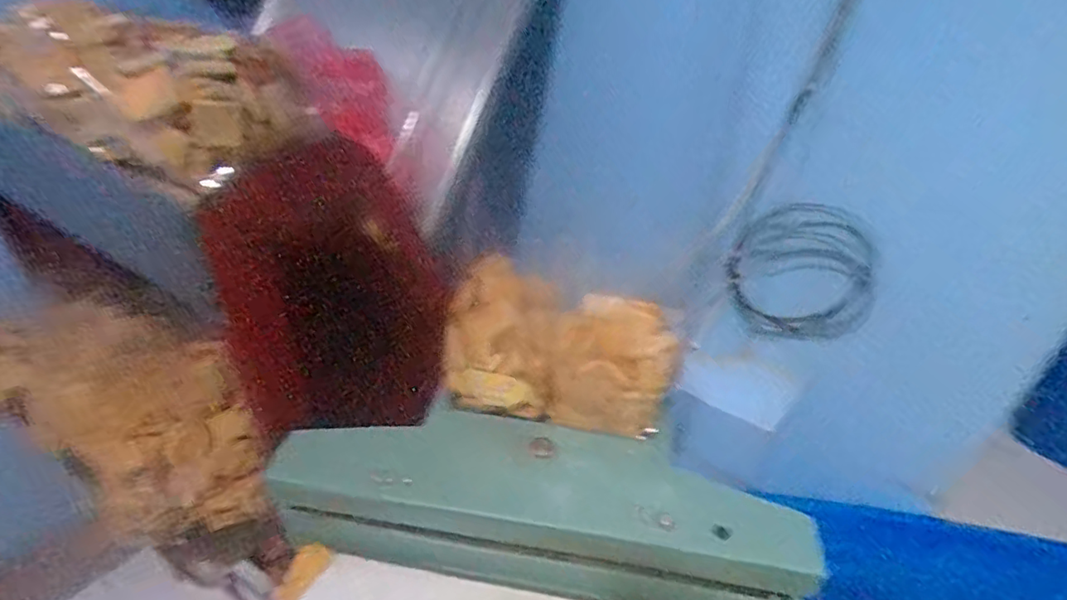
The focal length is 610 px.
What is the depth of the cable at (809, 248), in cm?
86.8
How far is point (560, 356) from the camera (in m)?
0.502
